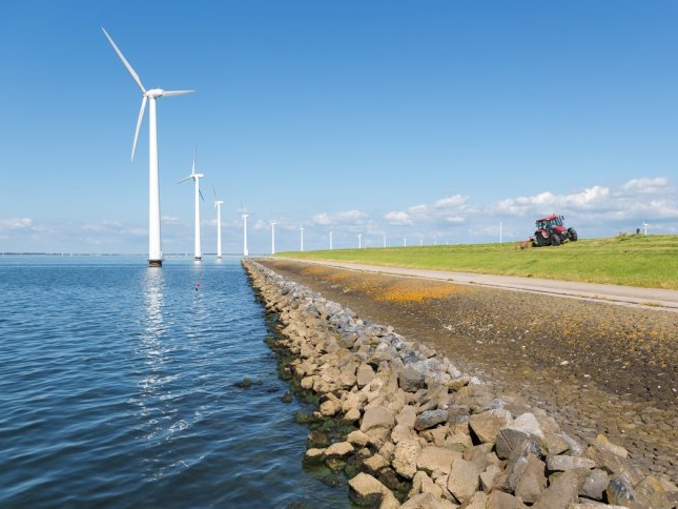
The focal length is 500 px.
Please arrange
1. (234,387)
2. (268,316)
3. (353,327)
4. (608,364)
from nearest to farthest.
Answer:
(608,364) < (234,387) < (353,327) < (268,316)

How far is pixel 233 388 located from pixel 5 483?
6.68 metres

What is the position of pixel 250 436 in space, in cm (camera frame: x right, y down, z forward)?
(-194, 406, 1134)

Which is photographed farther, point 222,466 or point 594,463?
point 222,466

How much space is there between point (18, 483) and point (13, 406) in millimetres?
5488

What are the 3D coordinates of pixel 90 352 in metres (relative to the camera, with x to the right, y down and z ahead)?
(-10.19, 4.07, 21.60)

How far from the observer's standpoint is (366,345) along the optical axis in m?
17.0

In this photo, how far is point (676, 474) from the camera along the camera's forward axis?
6604 millimetres

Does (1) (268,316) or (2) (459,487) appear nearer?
(2) (459,487)

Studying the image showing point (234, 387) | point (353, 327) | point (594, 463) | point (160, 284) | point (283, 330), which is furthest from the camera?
point (160, 284)

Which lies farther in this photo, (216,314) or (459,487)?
(216,314)

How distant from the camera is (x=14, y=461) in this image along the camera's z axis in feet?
34.1

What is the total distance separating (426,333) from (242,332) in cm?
1165

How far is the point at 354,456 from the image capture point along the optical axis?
392 inches

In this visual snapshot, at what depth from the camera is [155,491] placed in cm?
889

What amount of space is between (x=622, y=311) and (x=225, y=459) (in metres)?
13.7

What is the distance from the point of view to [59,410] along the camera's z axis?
1363 centimetres

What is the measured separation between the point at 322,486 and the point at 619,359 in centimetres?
786

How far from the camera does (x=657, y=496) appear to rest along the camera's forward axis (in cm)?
574

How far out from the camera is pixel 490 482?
713cm

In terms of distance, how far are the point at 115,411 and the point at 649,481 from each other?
1230cm

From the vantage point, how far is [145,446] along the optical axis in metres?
11.0

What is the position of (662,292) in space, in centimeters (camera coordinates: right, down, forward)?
(1531, 183, 2259)
